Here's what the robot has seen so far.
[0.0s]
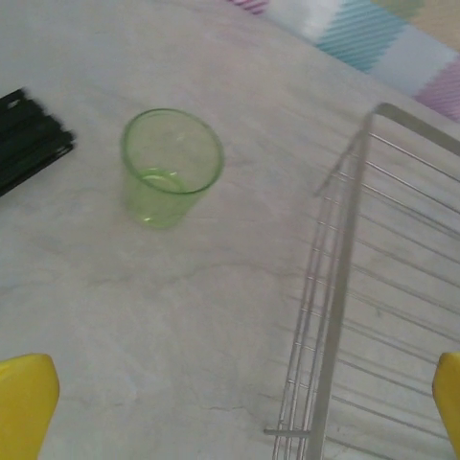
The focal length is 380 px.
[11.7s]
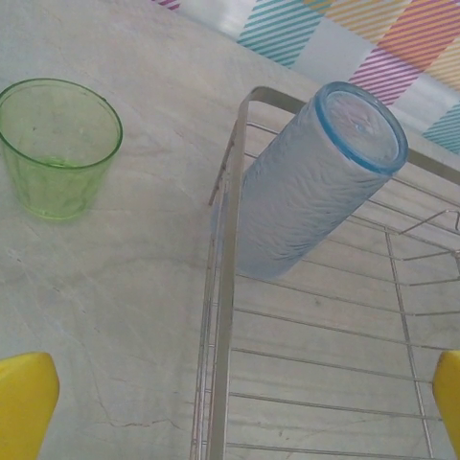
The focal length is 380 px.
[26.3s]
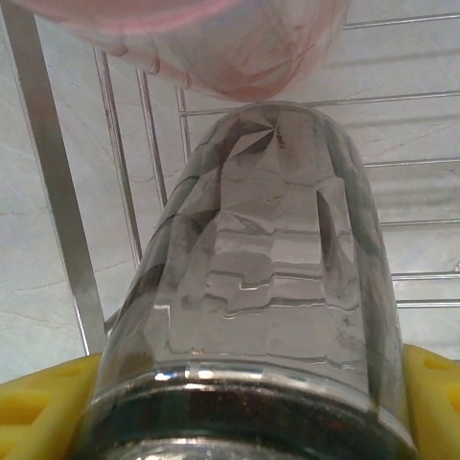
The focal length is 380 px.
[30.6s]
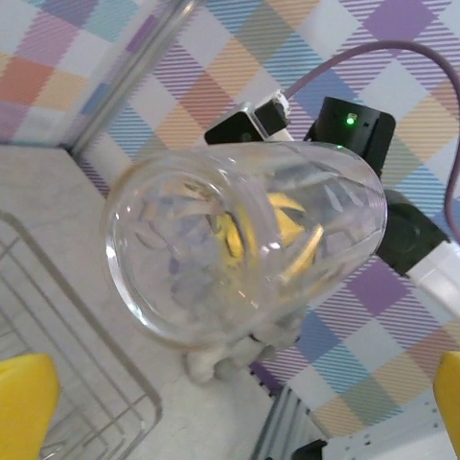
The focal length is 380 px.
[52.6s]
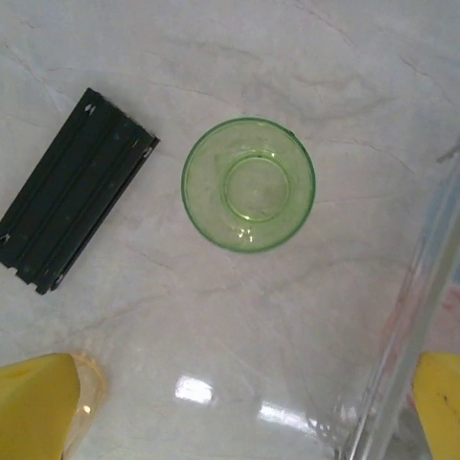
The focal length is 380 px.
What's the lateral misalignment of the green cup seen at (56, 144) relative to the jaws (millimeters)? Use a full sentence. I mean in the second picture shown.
I need to move sideways to line up with the green cup seen at (56, 144), and the move is 145 mm to the left.
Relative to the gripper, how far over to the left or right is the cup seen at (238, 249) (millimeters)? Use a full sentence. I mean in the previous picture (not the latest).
The horizontal offset in the image from the tool tip to the cup seen at (238, 249) is 2 mm to the left.
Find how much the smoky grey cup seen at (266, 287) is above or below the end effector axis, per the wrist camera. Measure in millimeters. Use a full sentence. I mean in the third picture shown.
In the wrist camera image, the vertical offset of the smoky grey cup seen at (266, 287) from the gripper's pointing line is 31 mm up.
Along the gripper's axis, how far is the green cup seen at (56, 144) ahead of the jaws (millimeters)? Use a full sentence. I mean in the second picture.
The approach depth from the fingertips to the green cup seen at (56, 144) is about 225 mm.
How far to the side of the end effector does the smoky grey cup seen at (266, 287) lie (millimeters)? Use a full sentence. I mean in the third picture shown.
To line the gripper up with the smoky grey cup seen at (266, 287), it needs to move 4 mm to the right.
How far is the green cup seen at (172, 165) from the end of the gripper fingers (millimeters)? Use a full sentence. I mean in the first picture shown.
The gap from the gripper tips to the green cup seen at (172, 165) is around 279 mm.
